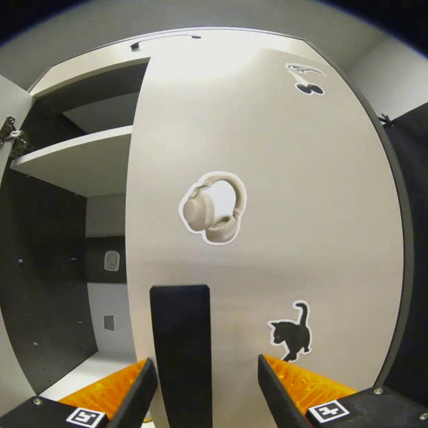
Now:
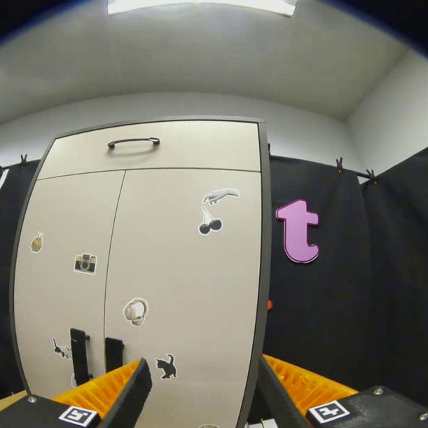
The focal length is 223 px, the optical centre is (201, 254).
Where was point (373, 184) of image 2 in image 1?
[391, 127]
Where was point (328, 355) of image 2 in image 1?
hidden
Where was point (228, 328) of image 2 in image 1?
[385, 231]
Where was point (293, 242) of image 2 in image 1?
hidden
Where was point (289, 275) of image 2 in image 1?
hidden
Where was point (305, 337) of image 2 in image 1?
hidden
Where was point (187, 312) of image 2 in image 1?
[324, 199]
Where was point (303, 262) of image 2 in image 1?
hidden
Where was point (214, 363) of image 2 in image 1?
[373, 305]
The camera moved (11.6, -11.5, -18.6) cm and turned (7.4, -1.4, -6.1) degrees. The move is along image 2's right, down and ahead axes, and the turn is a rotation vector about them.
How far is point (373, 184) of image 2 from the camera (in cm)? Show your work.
Match in image 1: (391, 127)
Lens distortion: too large to triangulate
Depth by eye ≈ 73.2 cm
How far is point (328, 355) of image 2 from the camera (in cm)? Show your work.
Match in image 1: hidden, so can't triangulate
Depth by eye ≈ 64.8 cm
